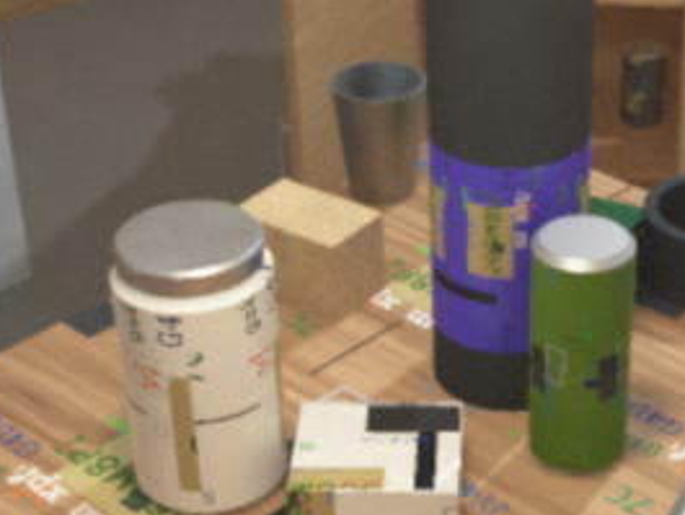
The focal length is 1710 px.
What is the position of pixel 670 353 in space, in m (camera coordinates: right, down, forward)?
(0.194, 0.057, 1.003)

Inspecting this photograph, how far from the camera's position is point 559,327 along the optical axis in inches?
33.88

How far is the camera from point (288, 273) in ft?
3.450

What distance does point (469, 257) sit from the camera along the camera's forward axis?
0.918 m

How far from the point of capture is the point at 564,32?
2.789 feet

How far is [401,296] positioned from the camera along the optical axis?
3.513ft

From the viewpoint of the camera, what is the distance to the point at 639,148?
249.2 cm

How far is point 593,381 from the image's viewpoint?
0.873 metres

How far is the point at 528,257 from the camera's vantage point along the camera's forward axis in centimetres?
90.9

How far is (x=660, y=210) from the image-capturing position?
107.6 cm
